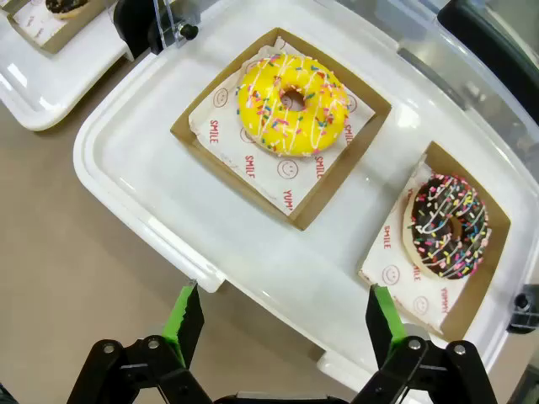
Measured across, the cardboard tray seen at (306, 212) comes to 0.136 m.
